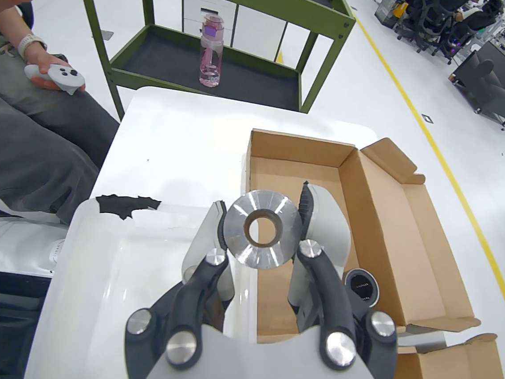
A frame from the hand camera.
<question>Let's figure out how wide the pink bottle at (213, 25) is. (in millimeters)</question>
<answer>73 millimeters</answer>
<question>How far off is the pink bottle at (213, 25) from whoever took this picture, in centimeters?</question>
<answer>61.9 centimeters</answer>
